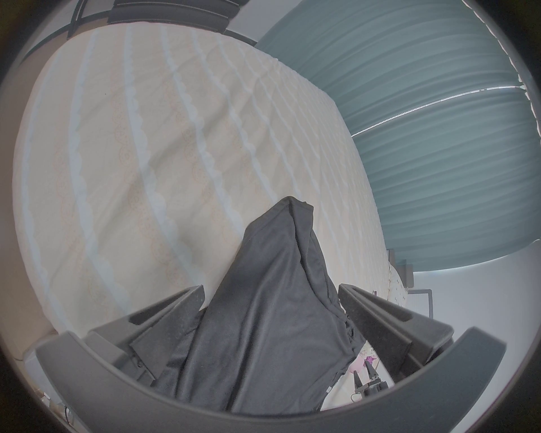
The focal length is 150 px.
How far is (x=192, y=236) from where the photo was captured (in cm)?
14.7

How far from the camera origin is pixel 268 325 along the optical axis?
0.174 m

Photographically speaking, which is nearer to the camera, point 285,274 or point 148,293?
point 148,293

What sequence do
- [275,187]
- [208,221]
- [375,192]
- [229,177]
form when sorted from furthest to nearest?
[375,192], [275,187], [229,177], [208,221]

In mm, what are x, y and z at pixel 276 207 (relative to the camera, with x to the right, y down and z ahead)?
(11, -15, 232)

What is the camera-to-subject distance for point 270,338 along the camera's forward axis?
176mm

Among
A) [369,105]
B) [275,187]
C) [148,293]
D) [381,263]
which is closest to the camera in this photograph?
[148,293]

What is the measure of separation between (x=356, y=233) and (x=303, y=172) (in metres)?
0.353

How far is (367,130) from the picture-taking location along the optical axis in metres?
1.057

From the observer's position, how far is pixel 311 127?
1.362 feet

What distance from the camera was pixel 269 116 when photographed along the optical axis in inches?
10.85

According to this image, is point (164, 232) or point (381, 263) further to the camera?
point (381, 263)

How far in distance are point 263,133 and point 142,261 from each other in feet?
0.875

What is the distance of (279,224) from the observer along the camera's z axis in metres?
0.225

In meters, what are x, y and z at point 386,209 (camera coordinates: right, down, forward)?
(1.197, -0.070, 1.250)

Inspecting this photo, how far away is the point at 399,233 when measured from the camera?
4.098ft

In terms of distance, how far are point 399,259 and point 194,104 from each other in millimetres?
2176

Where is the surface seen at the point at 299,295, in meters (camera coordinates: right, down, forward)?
(0.050, 0.136, 0.230)

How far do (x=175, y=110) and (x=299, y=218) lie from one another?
0.823 ft

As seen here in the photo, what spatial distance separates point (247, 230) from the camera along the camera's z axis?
0.190 m

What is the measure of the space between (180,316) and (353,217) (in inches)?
22.80

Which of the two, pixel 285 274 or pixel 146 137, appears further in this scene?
pixel 285 274

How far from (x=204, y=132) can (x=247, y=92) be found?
165mm
